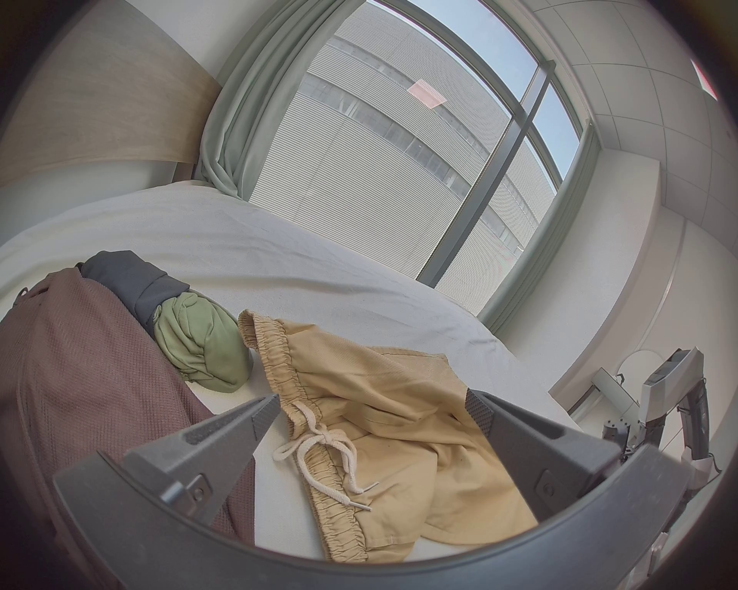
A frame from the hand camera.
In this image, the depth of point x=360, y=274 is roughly 30 in.
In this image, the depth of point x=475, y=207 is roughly 48 in.
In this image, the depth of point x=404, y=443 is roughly 8 in.
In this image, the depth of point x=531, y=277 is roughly 61 in.
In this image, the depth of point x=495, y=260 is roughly 60 in.
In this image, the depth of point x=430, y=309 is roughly 34 in.
